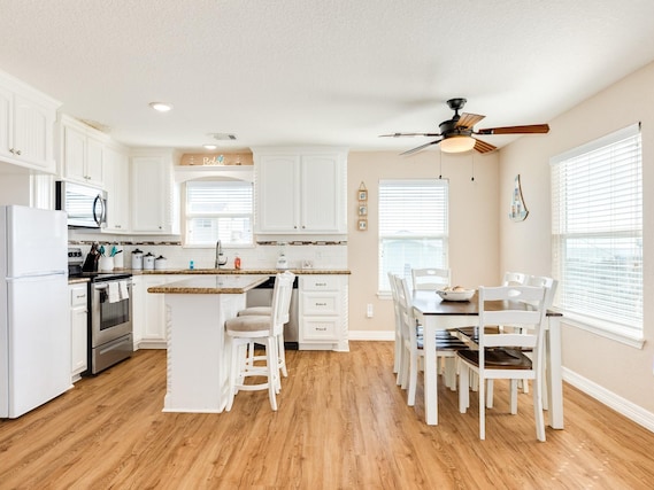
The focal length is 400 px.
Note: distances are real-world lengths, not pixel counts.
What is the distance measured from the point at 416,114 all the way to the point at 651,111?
171cm

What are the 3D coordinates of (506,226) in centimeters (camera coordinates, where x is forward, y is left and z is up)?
(511, -225, 23)

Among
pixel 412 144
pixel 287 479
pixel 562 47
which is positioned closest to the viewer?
pixel 287 479

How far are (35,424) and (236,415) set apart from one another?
1385 mm

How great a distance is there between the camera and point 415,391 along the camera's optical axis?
3.21 meters

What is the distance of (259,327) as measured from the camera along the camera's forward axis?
2.89 meters

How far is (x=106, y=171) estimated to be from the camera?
14.5ft

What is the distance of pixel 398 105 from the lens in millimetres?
3511

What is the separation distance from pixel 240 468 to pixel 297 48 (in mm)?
2521

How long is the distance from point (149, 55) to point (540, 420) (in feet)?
11.2

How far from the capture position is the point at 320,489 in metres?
2.02

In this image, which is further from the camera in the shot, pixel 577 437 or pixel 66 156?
pixel 66 156

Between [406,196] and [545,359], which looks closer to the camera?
[545,359]

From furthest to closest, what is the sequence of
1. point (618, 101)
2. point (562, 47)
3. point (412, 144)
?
1. point (412, 144)
2. point (618, 101)
3. point (562, 47)

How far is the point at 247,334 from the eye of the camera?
2869 millimetres

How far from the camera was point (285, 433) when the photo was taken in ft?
8.58

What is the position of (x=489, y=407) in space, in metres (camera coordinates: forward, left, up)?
(3.07, -1.22, -1.24)

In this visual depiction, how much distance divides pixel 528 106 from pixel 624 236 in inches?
53.9

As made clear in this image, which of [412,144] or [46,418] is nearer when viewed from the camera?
[46,418]

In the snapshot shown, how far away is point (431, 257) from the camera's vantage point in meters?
5.38

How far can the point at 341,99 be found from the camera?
338 centimetres

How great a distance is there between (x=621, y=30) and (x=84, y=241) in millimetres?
5016

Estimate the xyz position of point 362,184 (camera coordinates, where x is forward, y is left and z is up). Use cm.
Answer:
(533, -47, 81)
